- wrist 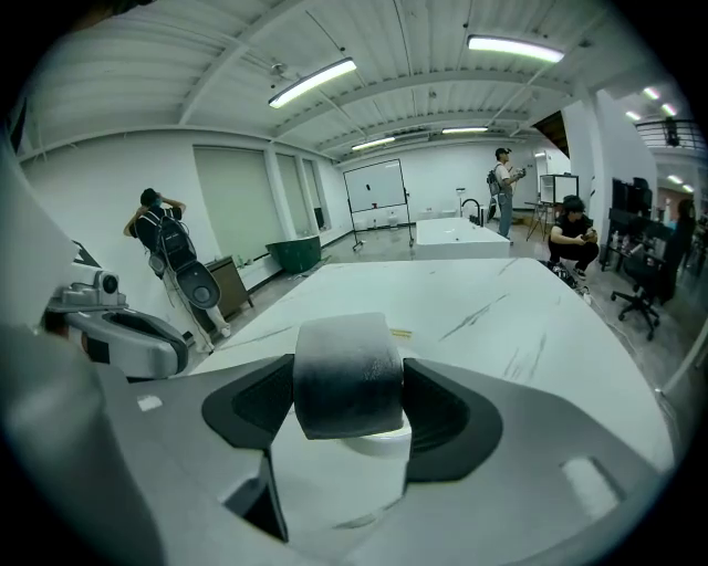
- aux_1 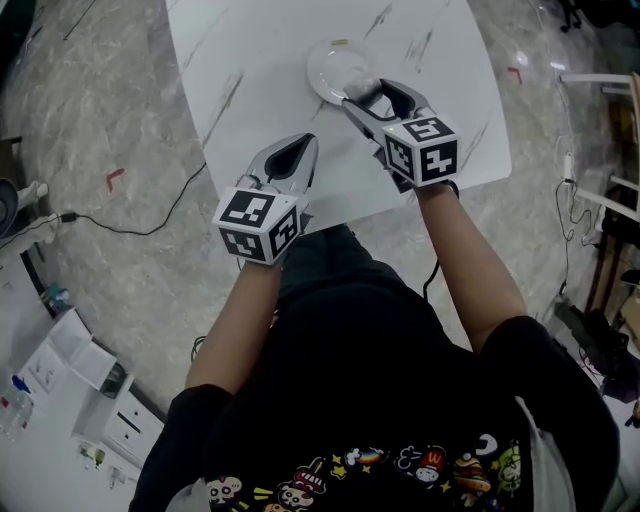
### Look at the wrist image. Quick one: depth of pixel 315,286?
Its depth is about 0.47 m.

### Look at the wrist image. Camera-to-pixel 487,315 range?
Looks like 0.24 m.

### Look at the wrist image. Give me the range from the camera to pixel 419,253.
I'd say 1.35 m.

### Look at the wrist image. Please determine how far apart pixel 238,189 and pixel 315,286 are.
~3.26 m

